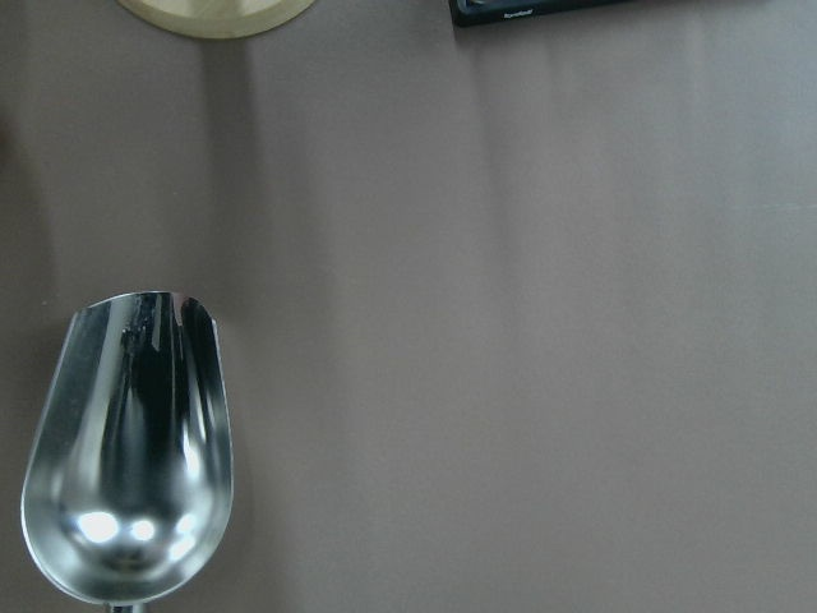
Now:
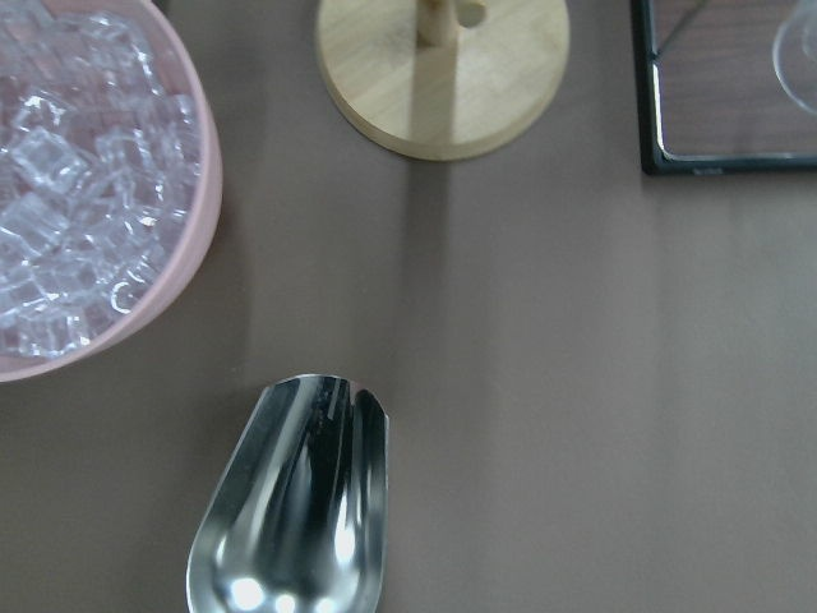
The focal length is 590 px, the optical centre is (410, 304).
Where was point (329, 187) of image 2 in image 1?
[114, 83]
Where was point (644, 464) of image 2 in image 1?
[494, 327]
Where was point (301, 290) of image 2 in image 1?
[104, 204]
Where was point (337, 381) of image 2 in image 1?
[159, 295]
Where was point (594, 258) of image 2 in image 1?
[416, 124]
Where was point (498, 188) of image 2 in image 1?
[303, 60]
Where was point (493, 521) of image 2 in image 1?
[353, 410]
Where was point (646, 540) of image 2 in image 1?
[506, 401]
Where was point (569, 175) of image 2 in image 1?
[378, 37]
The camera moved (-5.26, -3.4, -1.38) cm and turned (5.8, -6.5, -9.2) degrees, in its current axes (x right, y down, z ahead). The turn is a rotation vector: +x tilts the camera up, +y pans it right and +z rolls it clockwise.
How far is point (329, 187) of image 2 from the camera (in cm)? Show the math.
Same point in image 1: (114, 83)
Lens distortion: small
Without the rotation = (114, 83) rotated by (-5.8, 6.5, 9.2) degrees = (233, 121)
Shift in x = 233 - 329 = -96 px
Pixels from centre = 233 - 410 = -177 px
Depth = (focal length * move right - pixels from centre * move ahead) / shift = (590 * (-5.26) - (-177) * (-1.38)) / (-96) = (-3103.4 - 244.26) / (-96) = -3347.66 / (-96) = 34.9 cm
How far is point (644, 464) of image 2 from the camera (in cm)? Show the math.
Same point in image 1: (494, 327)
Lens distortion: small
Without the rotation = (494, 327) rotated by (-5.8, 6.5, 9.2) degrees = (555, 407)
Shift in x = 555 - 644 = -89 px
Pixels from centre = 555 - 410 = 145 px
Depth = (focal length * move right - pixels from centre * move ahead) / shift = (590 * (-5.26) - 145 * (-1.38)) / (-89) = (-3103.4 - (-200.1)) / (-89) = -2903.3 / (-89) = 32.6 cm
